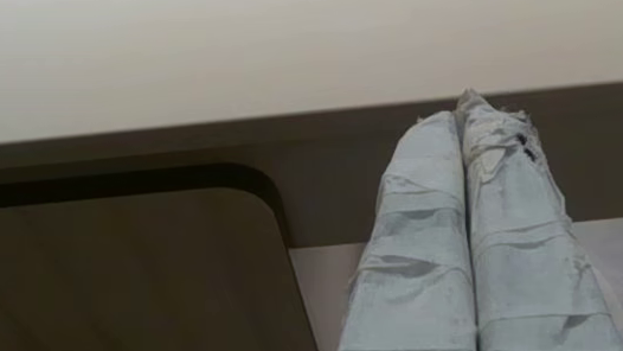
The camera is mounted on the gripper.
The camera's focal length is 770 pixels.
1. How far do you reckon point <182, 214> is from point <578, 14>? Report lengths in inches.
7.8 inches
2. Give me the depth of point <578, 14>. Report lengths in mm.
326 millimeters
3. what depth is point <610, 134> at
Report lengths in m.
0.310 meters
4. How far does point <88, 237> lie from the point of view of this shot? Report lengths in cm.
35.7 centimeters
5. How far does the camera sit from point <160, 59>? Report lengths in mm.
345 millimeters
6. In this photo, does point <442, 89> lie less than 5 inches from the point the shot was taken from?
no
